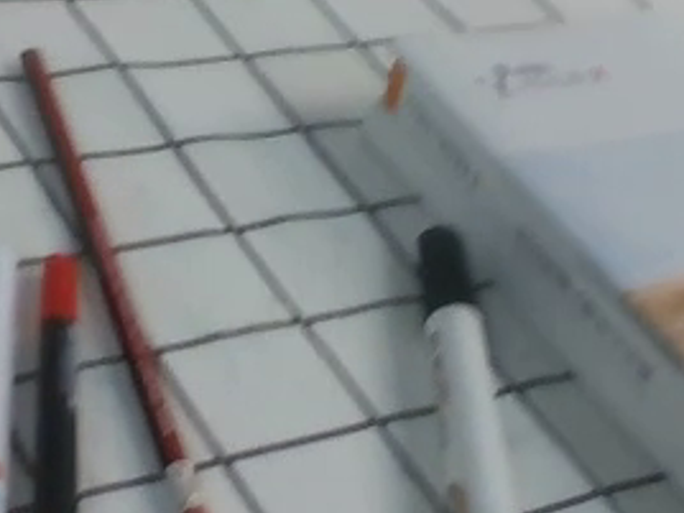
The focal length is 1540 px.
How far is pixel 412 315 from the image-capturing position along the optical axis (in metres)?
0.443

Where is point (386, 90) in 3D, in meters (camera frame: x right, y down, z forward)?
(0.014, -0.052, 0.493)

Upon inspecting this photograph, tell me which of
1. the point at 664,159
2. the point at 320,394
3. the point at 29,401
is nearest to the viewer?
the point at 29,401

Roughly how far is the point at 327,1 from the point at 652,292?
192 millimetres

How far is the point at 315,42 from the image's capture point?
0.540 metres

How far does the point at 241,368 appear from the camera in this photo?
0.405 m

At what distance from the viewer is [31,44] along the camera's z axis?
0.489m

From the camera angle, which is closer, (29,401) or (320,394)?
(29,401)

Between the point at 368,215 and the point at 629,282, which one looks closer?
the point at 629,282

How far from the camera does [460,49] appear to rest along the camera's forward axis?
1.617 ft

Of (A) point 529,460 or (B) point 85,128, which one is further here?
(B) point 85,128

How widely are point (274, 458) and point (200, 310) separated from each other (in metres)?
0.053

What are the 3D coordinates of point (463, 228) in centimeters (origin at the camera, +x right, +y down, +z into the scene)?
(3.6, -0.8, 47.2)

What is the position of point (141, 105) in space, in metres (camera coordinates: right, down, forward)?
(-0.062, -0.047, 0.481)

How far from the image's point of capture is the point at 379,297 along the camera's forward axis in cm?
44.5

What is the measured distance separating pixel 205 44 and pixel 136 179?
8.2 centimetres

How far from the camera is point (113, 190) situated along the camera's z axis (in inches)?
17.56

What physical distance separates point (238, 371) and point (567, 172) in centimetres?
12.0

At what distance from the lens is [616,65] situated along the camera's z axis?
0.515 metres

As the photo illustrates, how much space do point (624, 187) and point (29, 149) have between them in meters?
0.174

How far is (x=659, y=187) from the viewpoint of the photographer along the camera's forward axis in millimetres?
467

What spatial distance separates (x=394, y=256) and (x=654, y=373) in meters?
0.086

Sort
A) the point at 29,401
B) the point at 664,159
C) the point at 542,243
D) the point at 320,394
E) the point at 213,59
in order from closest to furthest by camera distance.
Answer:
1. the point at 29,401
2. the point at 320,394
3. the point at 542,243
4. the point at 664,159
5. the point at 213,59
